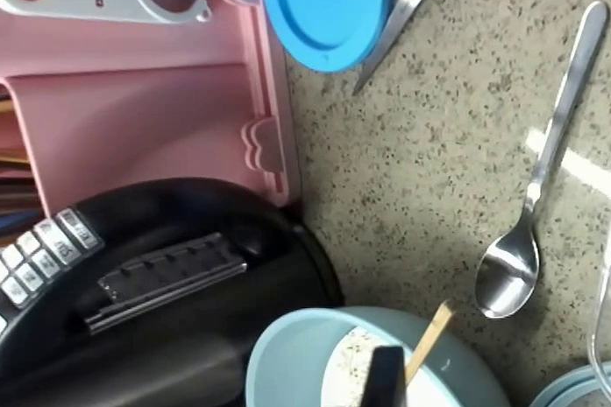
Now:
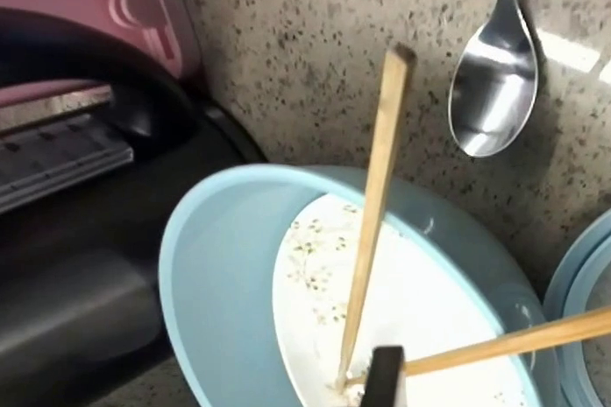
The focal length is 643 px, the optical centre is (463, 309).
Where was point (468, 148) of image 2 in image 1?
[483, 310]
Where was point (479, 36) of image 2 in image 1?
[500, 243]
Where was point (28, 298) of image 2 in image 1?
[161, 364]
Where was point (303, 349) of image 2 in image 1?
out of view
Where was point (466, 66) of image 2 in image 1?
[491, 259]
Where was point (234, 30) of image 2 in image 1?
[331, 184]
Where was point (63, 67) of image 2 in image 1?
[221, 220]
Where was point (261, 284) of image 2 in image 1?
[318, 369]
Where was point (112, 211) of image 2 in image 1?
[225, 306]
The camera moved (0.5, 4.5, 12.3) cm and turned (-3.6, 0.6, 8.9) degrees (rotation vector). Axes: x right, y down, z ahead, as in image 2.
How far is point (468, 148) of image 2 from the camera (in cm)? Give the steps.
Match in image 1: (483, 310)
Lens distortion: small
Without the rotation = (483, 310) rotated by (3.6, -0.6, -8.9) degrees = (473, 267)
Parallax in y = 267 - 148 = 119 px
Pixels from centre = 267 - 309 = -42 px
Depth = (focal length · move down - pixels from centre · move ahead) / parallax = (643 · 4.5 - (-42) · 12.3) / 119 = (2893.5 - (-516.6)) / 119 = 3410.1 / 119 = 28.7 cm
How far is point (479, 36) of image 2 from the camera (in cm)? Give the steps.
Match in image 1: (500, 243)
Lens distortion: small
Without the rotation = (500, 243) rotated by (3.6, -0.6, -8.9) degrees = (480, 198)
Parallax in y = 198 - 36 = 162 px
Pixels from centre = 198 - 309 = -111 px
Depth = (focal length · move down - pixels from centre · move ahead) / parallax = (643 · 4.5 - (-111) · 12.3) / 162 = (2893.5 - (-1365.3)) / 162 = 4258.8 / 162 = 26.3 cm
